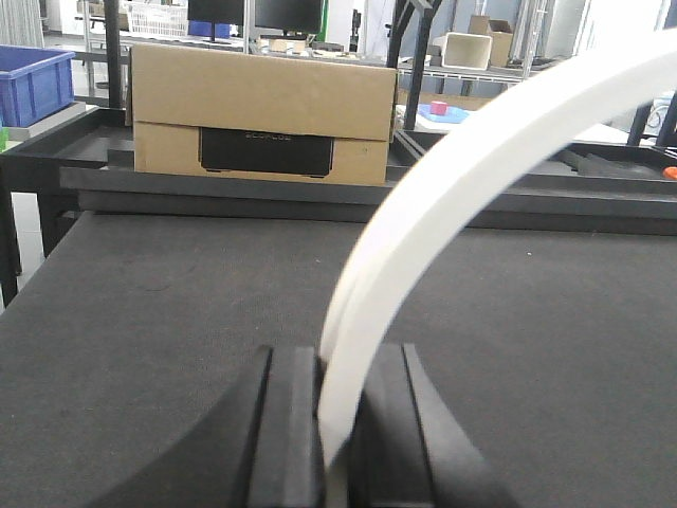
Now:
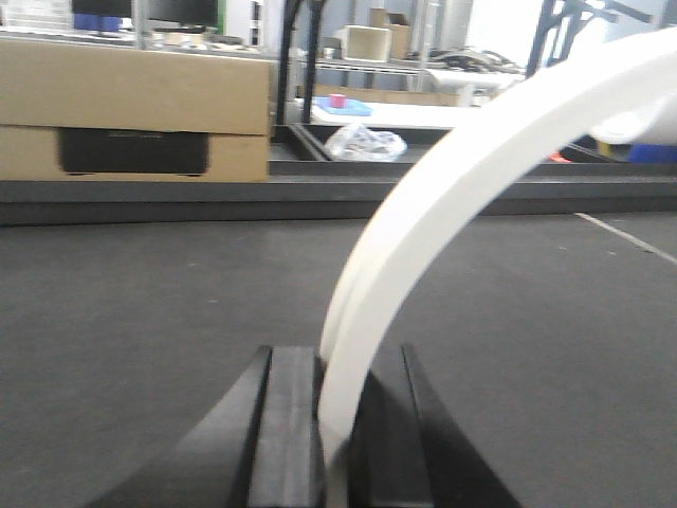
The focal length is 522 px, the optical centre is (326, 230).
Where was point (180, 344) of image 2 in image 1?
[313, 334]
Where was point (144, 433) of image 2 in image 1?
hidden
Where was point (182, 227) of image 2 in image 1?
[303, 225]
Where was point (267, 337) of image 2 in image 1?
[393, 335]
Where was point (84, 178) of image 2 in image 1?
[221, 174]
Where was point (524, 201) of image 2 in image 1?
[650, 219]
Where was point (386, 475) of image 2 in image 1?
on the gripper
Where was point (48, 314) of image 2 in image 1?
[195, 296]
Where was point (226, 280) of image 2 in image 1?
hidden
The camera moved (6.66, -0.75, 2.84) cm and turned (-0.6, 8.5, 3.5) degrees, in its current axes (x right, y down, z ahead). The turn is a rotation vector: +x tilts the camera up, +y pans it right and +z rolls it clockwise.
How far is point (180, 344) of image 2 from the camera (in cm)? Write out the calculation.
Match in image 1: (313, 334)
Lens distortion: small
With the camera's turn undone = (313, 334) rotated by (0.6, -8.5, -3.5) degrees = (241, 333)
Shift in x = 241 − 180 = 61 px
Pixels from centre = 241 − 326 = -85 px
Depth = (focal length × move right − pixels from centre × move ahead) ÷ shift = (522 × 6.66 − (-85) × 2.84) ÷ 61 = (3476.52 − (-241.4)) ÷ 61 = 3717.92 ÷ 61 = 60.9 cm
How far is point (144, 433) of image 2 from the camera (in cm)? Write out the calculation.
Match in image 1: hidden, so can't triangulate
Depth by eye ≈ 49.0 cm
